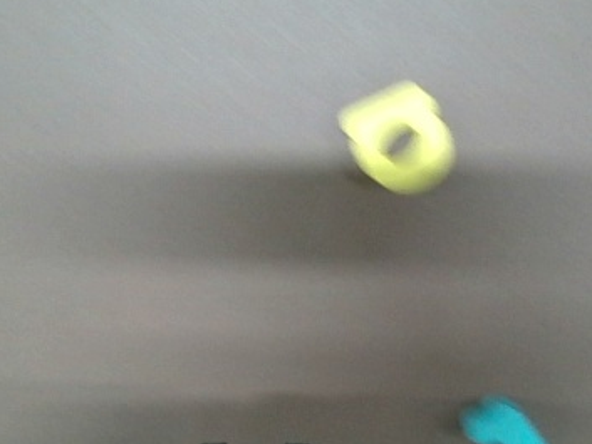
Camera-to-point at column 564, row 14 range? I need it in mm. Answer in a sentence.
Relative to the camera, the point at column 564, row 14 sits at a depth of 182 mm.
Camera-to-point at column 66, row 79 range? I need it in mm. Answer in a sentence.
Relative to the camera, the point at column 66, row 79 sits at a depth of 191 mm.
Camera-to-point at column 309, row 163 range? I need it in mm. Answer in a sentence.
Relative to the camera, the point at column 309, row 163 sits at a depth of 192 mm.
Camera-to-point at column 12, row 248 range? I need it in mm. Answer in a sentence.
Relative to the camera, the point at column 12, row 248 sits at a depth of 201 mm.
Camera-to-point at column 66, row 394 range? I need it in mm. Answer in a sentence.
Relative to the camera, the point at column 66, row 394 sits at a depth of 209 mm.
